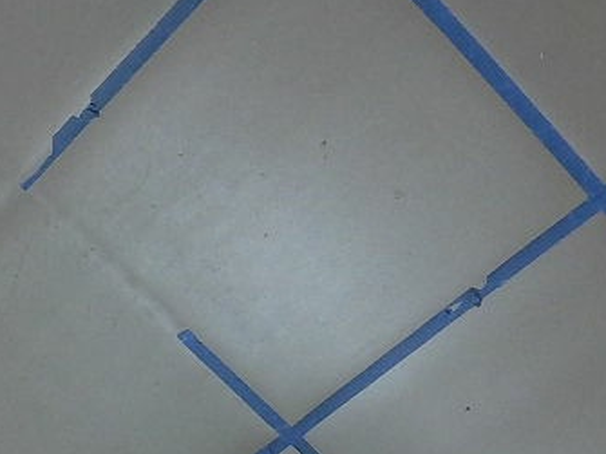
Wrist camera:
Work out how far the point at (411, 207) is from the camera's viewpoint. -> About 0.498 metres.
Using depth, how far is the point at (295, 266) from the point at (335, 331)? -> About 0.050 metres.
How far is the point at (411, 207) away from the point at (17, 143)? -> About 0.241 metres.
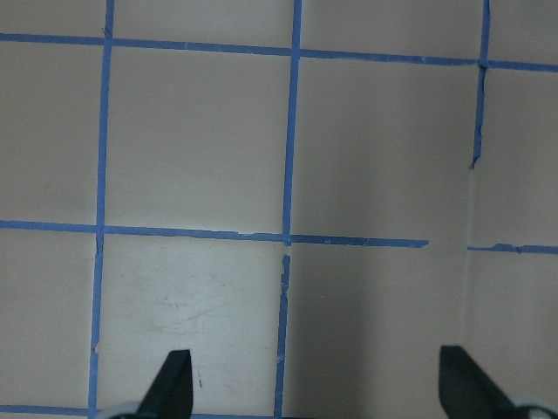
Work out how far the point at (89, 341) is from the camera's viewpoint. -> About 0.521 metres.
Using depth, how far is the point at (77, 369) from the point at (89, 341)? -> About 0.040 metres.
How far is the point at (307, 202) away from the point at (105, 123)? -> About 0.277 metres.
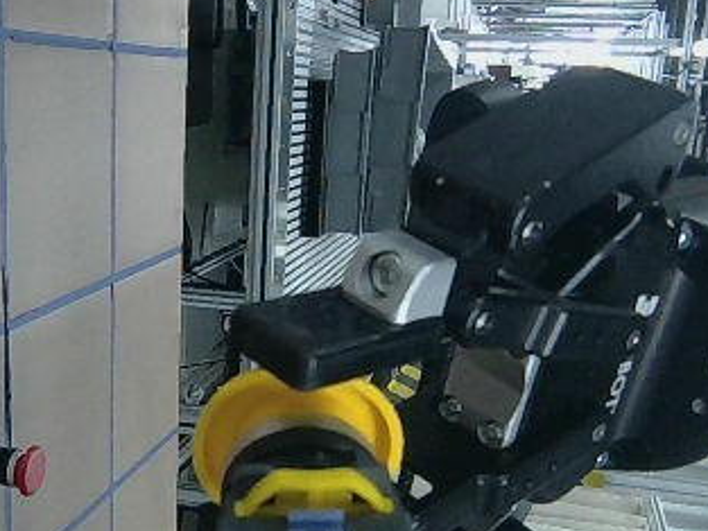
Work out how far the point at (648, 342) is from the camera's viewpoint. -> About 0.269 metres.
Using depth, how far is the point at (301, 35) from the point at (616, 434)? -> About 1.723 metres.
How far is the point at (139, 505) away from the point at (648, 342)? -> About 1.059 metres.
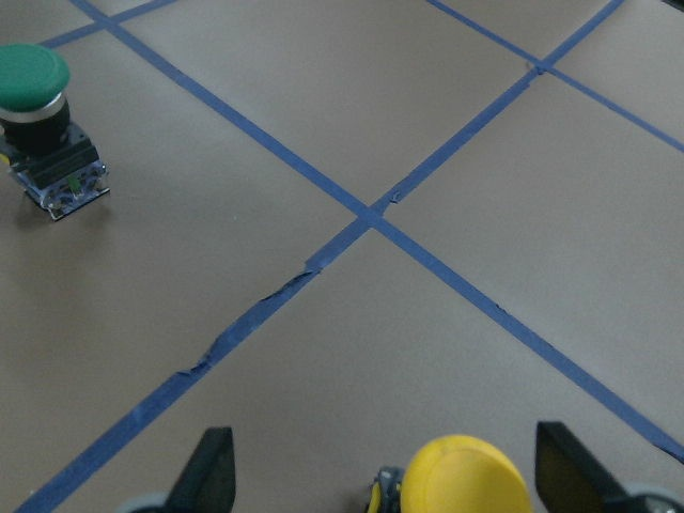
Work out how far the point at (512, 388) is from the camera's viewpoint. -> About 0.246 metres.
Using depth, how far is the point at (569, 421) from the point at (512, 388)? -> About 0.030 metres.
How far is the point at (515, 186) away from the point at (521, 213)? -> About 0.022 metres.
